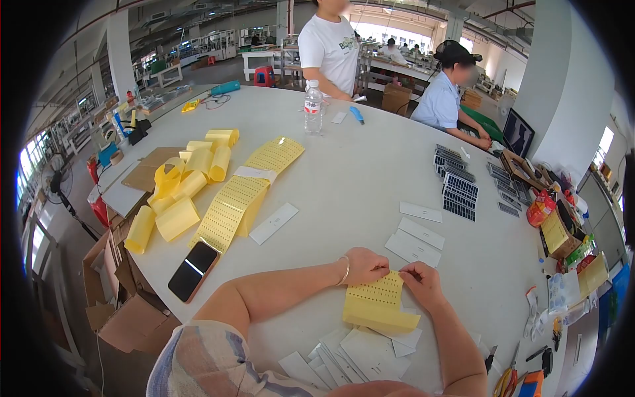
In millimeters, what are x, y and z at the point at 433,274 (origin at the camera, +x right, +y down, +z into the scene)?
(204, 148, 343)

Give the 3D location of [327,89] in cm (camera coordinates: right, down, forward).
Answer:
(-0.8, -63.1, 105.6)

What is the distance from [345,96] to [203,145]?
0.848 metres

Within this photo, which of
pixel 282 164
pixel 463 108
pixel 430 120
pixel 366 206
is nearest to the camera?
pixel 366 206

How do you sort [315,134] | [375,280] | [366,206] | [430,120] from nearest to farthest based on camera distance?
1. [375,280]
2. [366,206]
3. [315,134]
4. [430,120]

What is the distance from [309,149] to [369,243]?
1.319 feet

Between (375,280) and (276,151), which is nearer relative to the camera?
(375,280)

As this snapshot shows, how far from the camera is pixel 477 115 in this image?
4.251 feet

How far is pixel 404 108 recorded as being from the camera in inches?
108.11

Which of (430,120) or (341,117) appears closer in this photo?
(341,117)

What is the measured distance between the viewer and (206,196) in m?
0.536

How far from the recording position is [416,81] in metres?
3.343

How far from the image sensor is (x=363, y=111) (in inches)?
39.31

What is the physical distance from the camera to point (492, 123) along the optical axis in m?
1.221

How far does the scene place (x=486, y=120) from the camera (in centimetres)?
126.3

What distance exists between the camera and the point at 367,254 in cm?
37.6

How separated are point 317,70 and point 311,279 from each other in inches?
40.05

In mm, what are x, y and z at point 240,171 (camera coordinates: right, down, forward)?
(-258, -83, 554)

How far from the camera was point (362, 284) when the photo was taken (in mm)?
383

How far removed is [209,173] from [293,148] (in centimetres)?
28.7

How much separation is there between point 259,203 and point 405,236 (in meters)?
0.383

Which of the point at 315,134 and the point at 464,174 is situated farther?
the point at 315,134

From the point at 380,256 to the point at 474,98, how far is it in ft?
10.418
